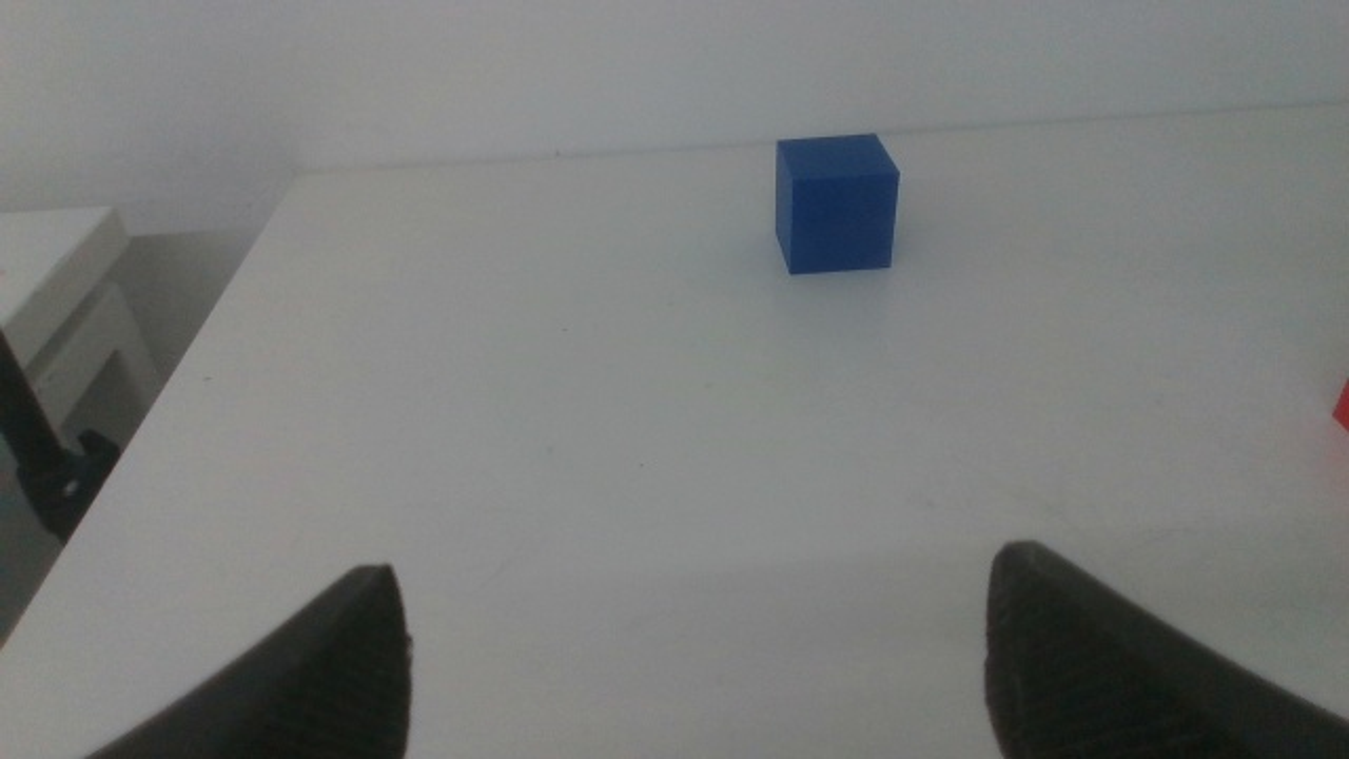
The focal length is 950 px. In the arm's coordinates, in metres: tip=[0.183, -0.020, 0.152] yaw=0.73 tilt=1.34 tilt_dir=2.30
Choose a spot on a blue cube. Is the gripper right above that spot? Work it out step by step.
Blue cube: pixel (837, 205)
Where the gripper would land: below the picture
Offset right in the picture ≈ 0.073 m
Offset up in the picture ≈ 0.331 m
Picture right, in the arm's axes = (cos(yaw), sin(yaw)) = (cos(0.73), sin(0.73)) = (0.745, 0.667)
Picture up, in the arm's axes = (-sin(yaw), cos(yaw)) = (-0.667, 0.745)
Move = offset right * picture right + offset up * picture up = 0.073 * (0.745, 0.667) + 0.331 * (-0.667, 0.745) = (-0.166, 0.295) m
New position = tip + move = (0.183, -0.020) + (-0.166, 0.295) = (0.017, 0.275) m
Length of the move = sqrt((-0.166)^2 + 0.295^2) = 0.338 m
Lined up (within 0.02 m)? 0.338 >= 0.02, so no
